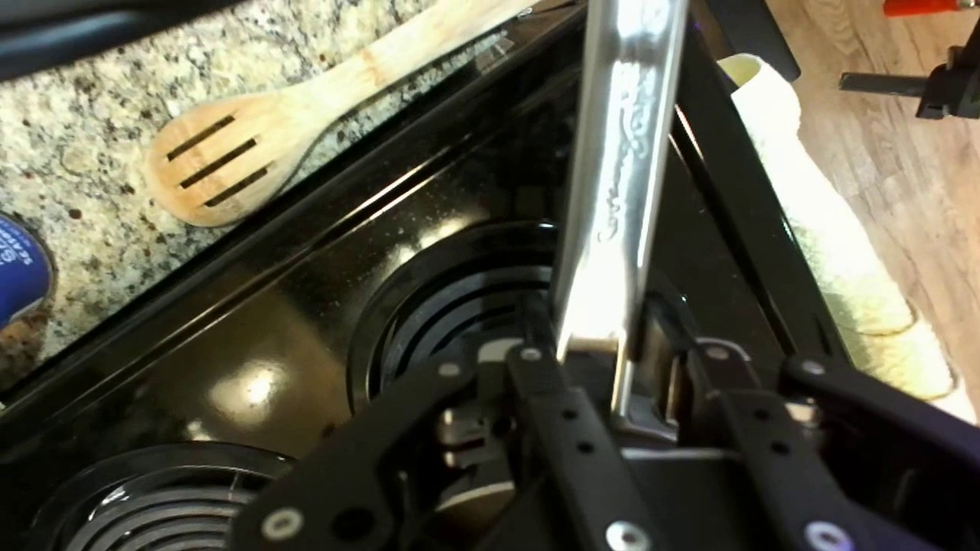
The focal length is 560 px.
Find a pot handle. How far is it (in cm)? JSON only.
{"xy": [624, 152], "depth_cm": 14.1}
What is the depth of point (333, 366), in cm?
28.9
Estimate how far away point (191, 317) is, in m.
0.270
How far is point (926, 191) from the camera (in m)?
1.221
